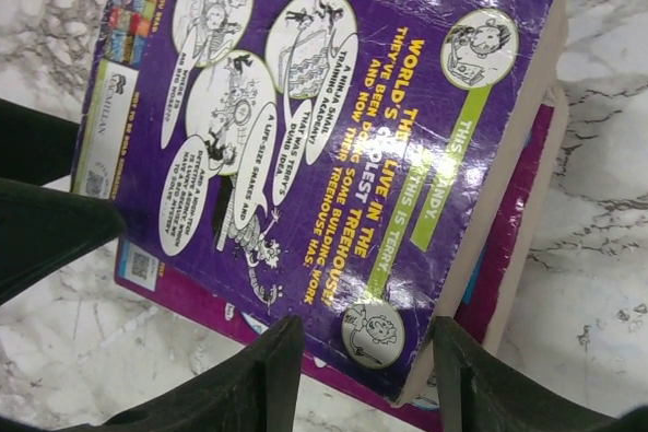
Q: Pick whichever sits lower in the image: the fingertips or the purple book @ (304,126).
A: the fingertips
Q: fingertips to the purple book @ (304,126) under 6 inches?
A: yes
